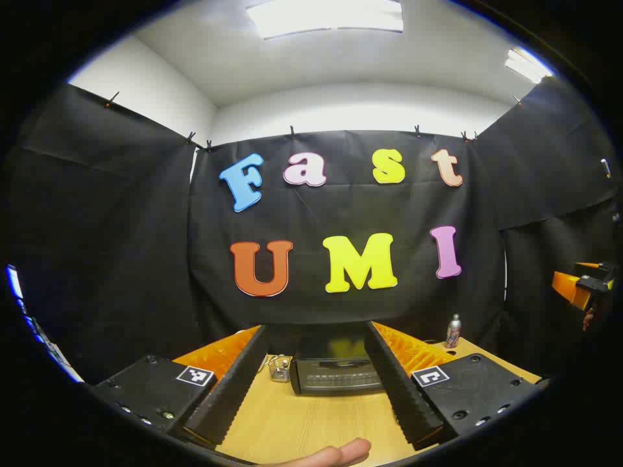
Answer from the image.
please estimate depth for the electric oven Approximately 41.8 cm.
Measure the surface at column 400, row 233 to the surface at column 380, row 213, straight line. Approximately 14.2 cm.
